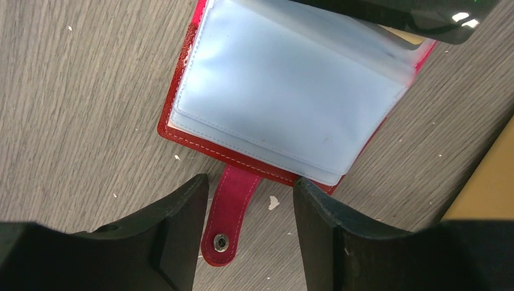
Q1. Tell me the sideways offset of the wallet @ (x=293, y=77) relative to the end effector. (Unit: mm) A rough figure will do. Write numbers in words.
A1. Right twenty-one millimetres.

Q2. Compute the distance along the gripper's forward axis from the finger tips to the wallet @ (x=293, y=77). (Unit: mm) A rough figure will do. Write numbers in words.
A2. Sixteen millimetres.

Q3. Estimate the distance from the fingertips to the red card holder @ (x=246, y=169). (Unit: mm) A rough figure will do. Write numbers in words.
A3. Fourteen millimetres.

